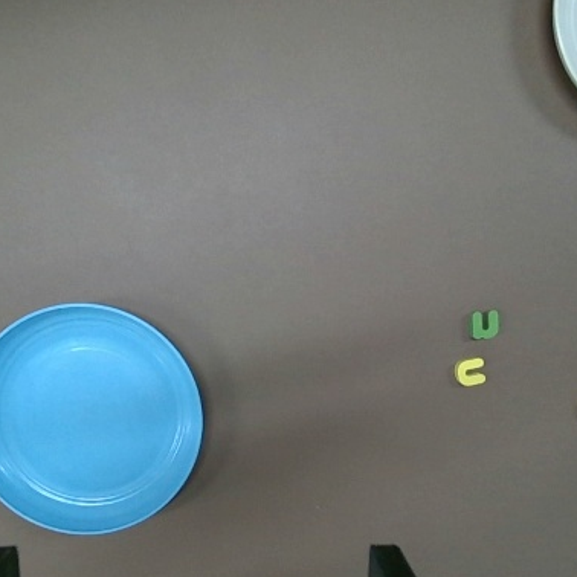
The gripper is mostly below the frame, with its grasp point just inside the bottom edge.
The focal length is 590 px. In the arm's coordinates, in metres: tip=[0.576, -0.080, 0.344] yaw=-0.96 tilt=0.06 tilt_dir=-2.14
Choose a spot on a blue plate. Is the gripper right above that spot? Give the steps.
Blue plate: at (84, 403)
Spot straight below the gripper: (212, 347)
Gap right in the image ~ -0.111 m
Gap up in the image ~ -0.045 m
Image right, in the arm's axes = (cos(yaw), sin(yaw)) = (cos(-0.96), sin(-0.96)) = (0.574, -0.819)
Image up, in the arm's axes = (-sin(yaw), cos(yaw)) = (0.819, 0.574)
Move = gap right * image right + gap up * image up = -0.111 * (0.574, -0.819) + (-0.045) * (0.819, 0.574) = (-0.101, 0.065) m
Goal = tip + move = (0.576, -0.080) + (-0.101, 0.065) = (0.475, -0.015) m
Distance to move = sqrt((-0.101)**2 + 0.065**2) = 0.120 m
Lined up (within 0.02 m)? 0.120 >= 0.02, so no
